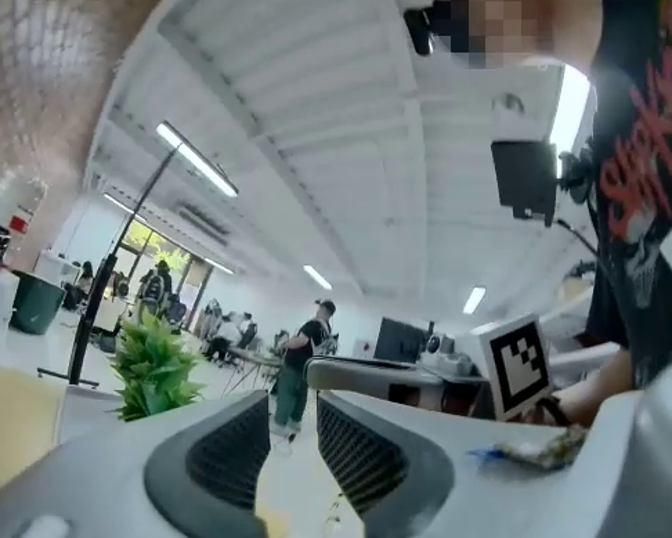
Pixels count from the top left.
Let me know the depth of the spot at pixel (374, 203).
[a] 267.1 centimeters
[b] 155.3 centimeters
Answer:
[a] 267.1 centimeters
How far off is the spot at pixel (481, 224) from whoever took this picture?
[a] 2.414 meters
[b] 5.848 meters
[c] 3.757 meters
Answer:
[a] 2.414 meters
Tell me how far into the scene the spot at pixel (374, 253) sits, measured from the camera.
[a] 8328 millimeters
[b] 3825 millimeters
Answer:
[b] 3825 millimeters
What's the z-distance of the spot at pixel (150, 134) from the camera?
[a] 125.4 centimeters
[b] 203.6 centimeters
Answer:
[b] 203.6 centimeters
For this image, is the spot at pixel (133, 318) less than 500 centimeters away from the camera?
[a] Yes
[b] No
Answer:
[a] Yes
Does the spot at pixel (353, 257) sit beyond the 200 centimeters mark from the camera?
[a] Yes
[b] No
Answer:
[a] Yes
